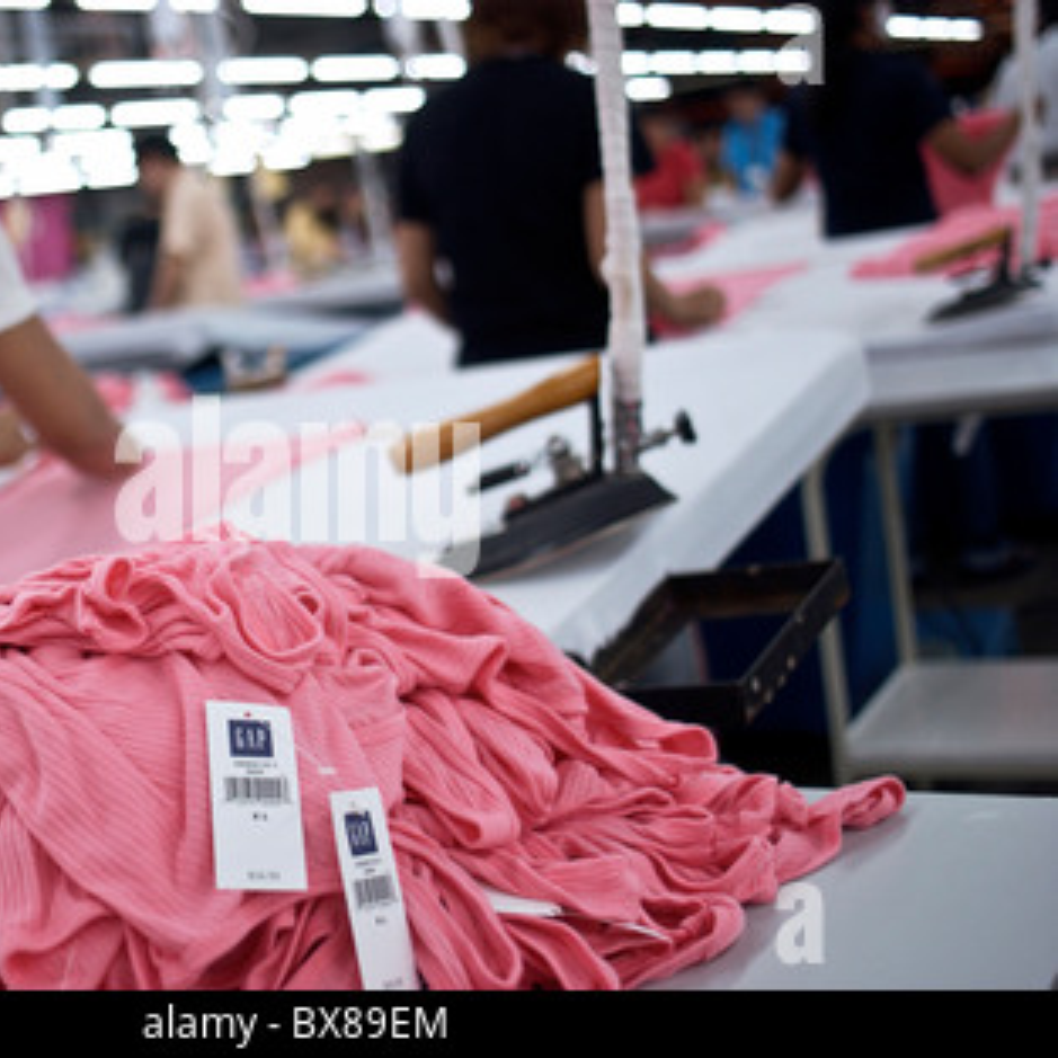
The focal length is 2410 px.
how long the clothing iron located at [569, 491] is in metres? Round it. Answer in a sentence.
The actual length of the clothing iron located at [569, 491] is close to 0.2 m.
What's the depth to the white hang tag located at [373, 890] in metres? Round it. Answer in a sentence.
Measured from the camera, the white hang tag located at [373, 890] is 1.3 m away.
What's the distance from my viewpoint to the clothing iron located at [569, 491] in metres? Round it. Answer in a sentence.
The clothing iron located at [569, 491] sits 1.8 m from the camera.
